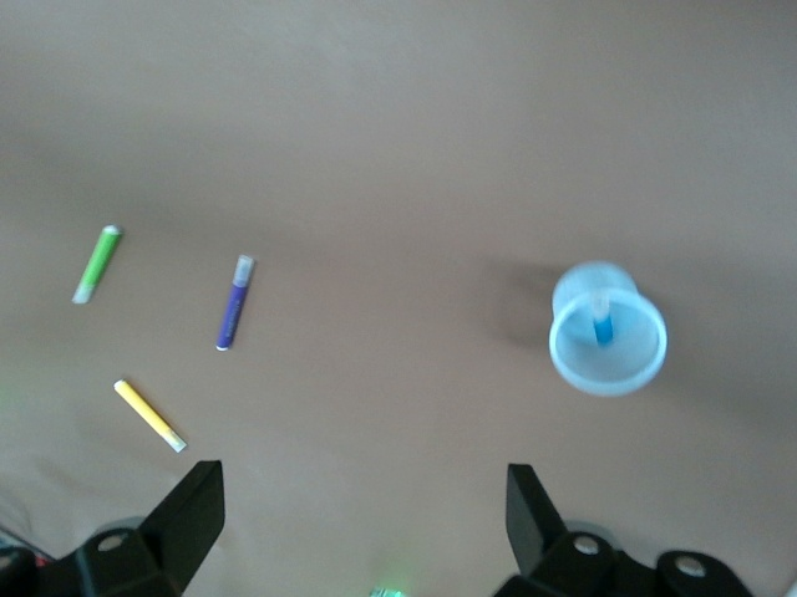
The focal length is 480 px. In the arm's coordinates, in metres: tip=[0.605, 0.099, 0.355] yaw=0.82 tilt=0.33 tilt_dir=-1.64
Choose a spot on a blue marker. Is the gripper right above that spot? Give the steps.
Blue marker: pixel (244, 266)
Spot straight below the gripper: (476, 250)
Gap right in the picture ≈ -0.268 m
Gap up in the picture ≈ -0.029 m
Picture right, in the arm's axes = (cos(yaw), sin(yaw)) = (cos(0.82), sin(0.82)) = (0.682, 0.731)
Picture up, in the arm's axes = (-sin(yaw), cos(yaw)) = (-0.731, 0.682)
Move = gap right × picture right + gap up × picture up = -0.268 × (0.682, 0.731) + (-0.029) × (-0.731, 0.682) = (-0.162, -0.216) m
Goal = tip + move = (0.605, 0.099) + (-0.162, -0.216) = (0.443, -0.117) m
Distance to move = √((-0.162)² + (-0.216)²) = 0.270 m
Lined up (within 0.02 m)? 0.270 ≥ 0.02, so no
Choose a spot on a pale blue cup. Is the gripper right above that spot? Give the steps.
Pale blue cup: pixel (607, 342)
Spot straight below the gripper: (476, 250)
Gap right in the picture ≈ 0.132 m
Gap up in the picture ≈ -0.084 m
Picture right, in the arm's axes = (cos(yaw), sin(yaw)) = (cos(0.82), sin(0.82)) = (0.682, 0.731)
Picture up, in the arm's axes = (-sin(yaw), cos(yaw)) = (-0.731, 0.682)
Move = gap right × picture right + gap up × picture up = 0.132 × (0.682, 0.731) + (-0.084) × (-0.731, 0.682) = (0.151, 0.039) m
Goal = tip + move = (0.605, 0.099) + (0.151, 0.039) = (0.756, 0.138) m
Distance to move = √(0.151² + 0.039²) = 0.156 m
Lined up (within 0.02 m)? 0.156 ≥ 0.02, so no
